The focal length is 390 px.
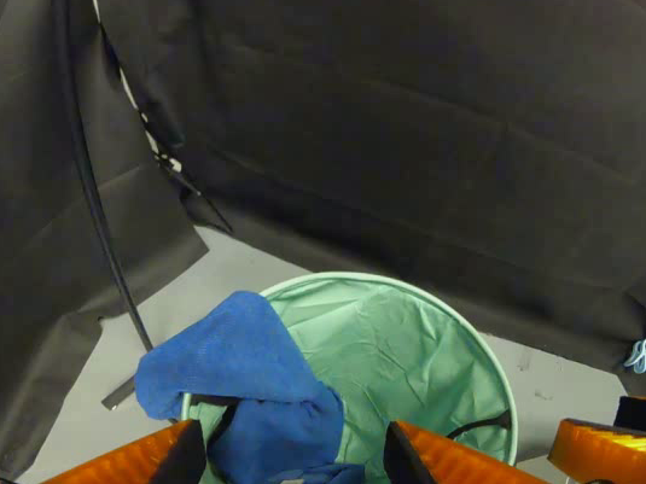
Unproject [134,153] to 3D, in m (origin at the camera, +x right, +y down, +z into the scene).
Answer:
(-0.396, -0.217, 0.732)

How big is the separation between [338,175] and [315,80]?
0.221 m

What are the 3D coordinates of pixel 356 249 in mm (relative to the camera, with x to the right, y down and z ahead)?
(79, 19, 895)

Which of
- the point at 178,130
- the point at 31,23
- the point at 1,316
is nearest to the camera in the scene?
the point at 31,23

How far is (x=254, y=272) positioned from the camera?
100.8 cm

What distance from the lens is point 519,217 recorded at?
0.669 m

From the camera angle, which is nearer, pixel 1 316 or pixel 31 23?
pixel 31 23

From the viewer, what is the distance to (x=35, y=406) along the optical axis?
0.645 m

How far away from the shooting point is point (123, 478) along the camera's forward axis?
8.8 centimetres

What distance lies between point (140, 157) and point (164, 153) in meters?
0.082

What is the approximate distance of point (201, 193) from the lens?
2.951 feet

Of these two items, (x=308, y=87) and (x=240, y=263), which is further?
(x=240, y=263)

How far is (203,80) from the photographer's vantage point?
2.087ft

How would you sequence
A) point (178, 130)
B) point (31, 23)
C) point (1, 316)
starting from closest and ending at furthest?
1. point (31, 23)
2. point (1, 316)
3. point (178, 130)

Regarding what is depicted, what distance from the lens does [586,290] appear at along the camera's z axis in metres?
0.745

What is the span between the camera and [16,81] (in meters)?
0.399

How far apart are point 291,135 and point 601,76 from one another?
0.552 metres

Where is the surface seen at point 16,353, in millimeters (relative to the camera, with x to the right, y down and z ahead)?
(-648, 265, 596)

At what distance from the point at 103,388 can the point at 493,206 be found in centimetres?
95.8

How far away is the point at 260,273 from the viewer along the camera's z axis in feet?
3.306

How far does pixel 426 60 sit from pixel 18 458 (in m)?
1.238

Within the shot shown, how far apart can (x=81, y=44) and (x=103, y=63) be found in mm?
69

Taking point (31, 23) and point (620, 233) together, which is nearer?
point (31, 23)
